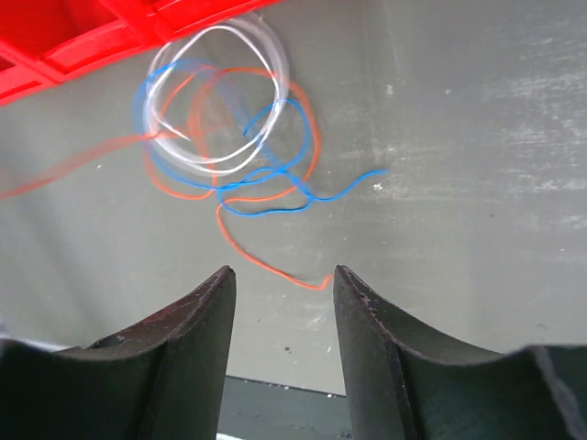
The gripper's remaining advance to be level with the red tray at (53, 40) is 227 millimetres.
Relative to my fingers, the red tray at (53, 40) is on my left.
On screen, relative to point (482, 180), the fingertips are lower.
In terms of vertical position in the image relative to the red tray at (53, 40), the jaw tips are further down.
